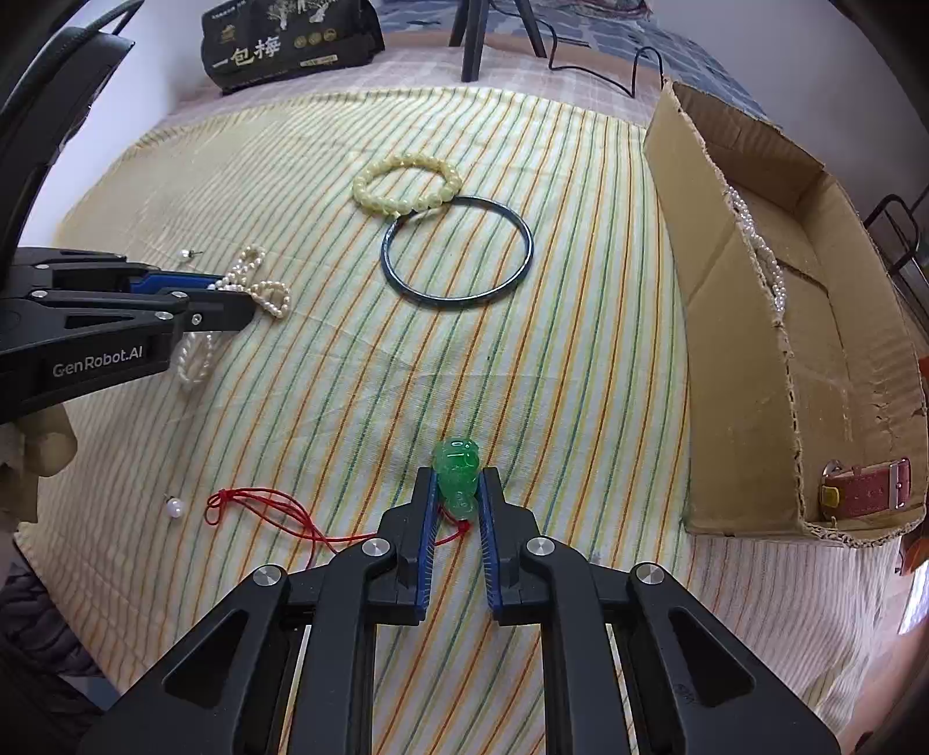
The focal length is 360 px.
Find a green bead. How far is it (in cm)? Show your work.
Pixel: (456, 462)
Edge pixels: (456, 437), (456, 518)
Apparent size = 518 − 437 = 81 px
Real size ≈ 2.8 cm
Depth = focal length × real size ÷ apparent size = 360 × 2.8 ÷ 81 = 12.4 cm
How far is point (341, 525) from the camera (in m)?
0.118
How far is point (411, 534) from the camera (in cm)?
8.5
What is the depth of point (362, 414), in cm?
13.1
